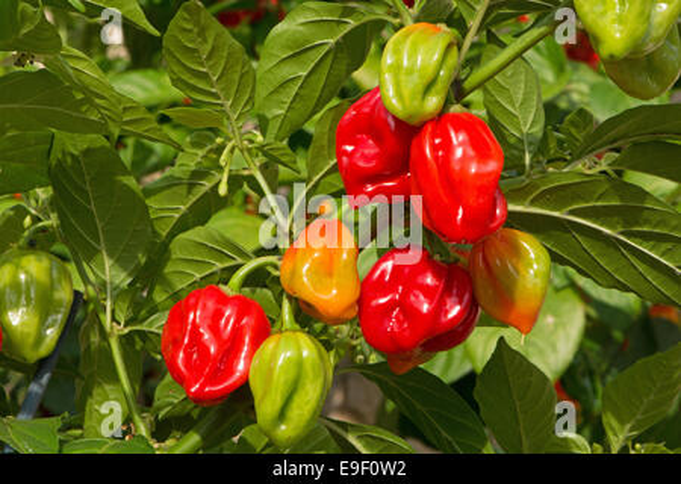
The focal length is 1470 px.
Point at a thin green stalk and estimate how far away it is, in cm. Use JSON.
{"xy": [126, 384], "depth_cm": 64.9}
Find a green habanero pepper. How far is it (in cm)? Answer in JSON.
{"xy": [289, 386], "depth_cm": 56.7}
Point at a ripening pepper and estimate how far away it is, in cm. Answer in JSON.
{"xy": [459, 177], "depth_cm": 56.0}
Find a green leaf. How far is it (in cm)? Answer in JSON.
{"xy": [100, 209], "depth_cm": 65.8}
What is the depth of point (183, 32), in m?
0.62
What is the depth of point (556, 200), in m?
0.62
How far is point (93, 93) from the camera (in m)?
0.62
